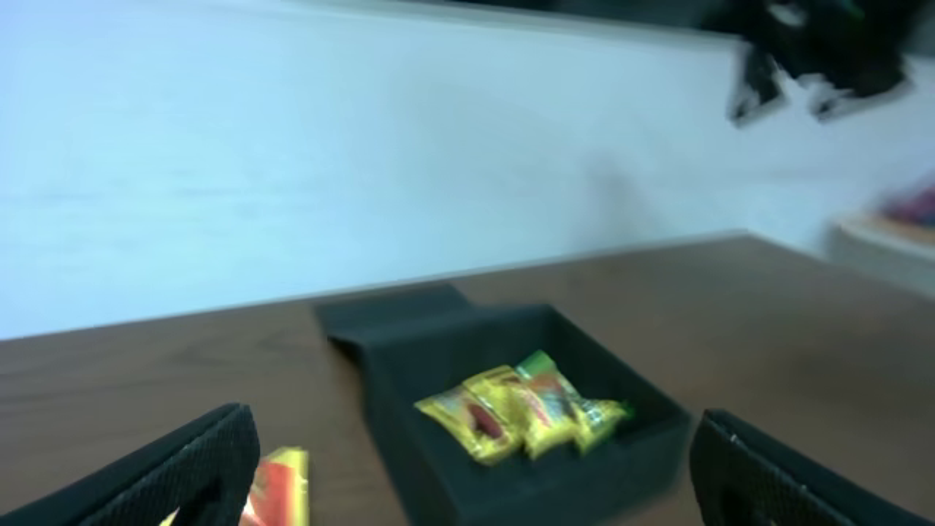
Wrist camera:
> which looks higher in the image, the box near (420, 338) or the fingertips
The box near (420, 338)
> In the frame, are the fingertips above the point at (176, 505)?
Yes
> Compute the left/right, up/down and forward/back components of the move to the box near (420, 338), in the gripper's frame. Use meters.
0.046 m to the left, 0.174 m down, 0.282 m forward
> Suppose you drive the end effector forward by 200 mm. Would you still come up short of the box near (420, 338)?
Yes
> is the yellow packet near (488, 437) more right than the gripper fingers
Yes
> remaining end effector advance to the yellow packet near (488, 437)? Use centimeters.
21.6 cm
